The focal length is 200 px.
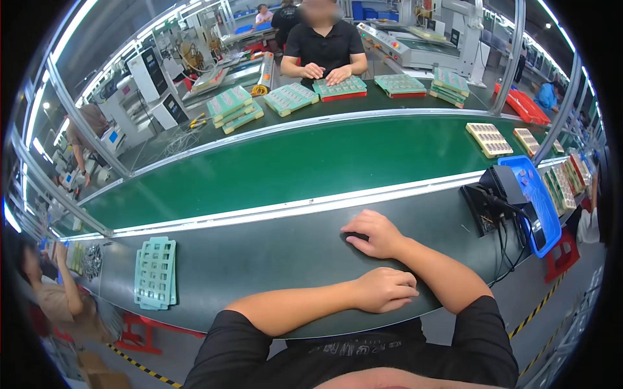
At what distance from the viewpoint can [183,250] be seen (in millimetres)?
475

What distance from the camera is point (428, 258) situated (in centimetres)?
32.4

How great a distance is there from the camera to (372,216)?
39.3cm

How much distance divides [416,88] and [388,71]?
50.2cm

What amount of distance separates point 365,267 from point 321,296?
12.5cm

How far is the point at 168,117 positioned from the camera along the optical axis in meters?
0.82

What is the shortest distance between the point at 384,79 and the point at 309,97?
368 millimetres

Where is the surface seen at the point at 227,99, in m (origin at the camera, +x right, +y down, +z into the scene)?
(-0.331, -0.404, 0.709)

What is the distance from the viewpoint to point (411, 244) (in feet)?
1.17

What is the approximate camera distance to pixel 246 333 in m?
0.25

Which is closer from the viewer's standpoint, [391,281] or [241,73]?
[391,281]

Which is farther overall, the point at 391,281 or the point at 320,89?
the point at 320,89

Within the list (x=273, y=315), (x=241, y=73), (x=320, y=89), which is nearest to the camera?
(x=273, y=315)

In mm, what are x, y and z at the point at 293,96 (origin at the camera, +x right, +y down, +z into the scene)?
(-55, -412, 742)

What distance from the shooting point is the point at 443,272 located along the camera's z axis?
0.30m

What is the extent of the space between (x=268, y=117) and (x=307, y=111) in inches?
6.41

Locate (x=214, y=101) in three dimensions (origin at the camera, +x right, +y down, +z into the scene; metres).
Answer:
(-0.403, -0.416, 0.728)

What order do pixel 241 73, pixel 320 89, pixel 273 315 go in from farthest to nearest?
pixel 241 73, pixel 320 89, pixel 273 315

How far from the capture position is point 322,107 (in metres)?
0.74

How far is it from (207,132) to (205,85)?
0.47 m

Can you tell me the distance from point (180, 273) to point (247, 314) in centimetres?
28.1

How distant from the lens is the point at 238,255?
0.46 metres
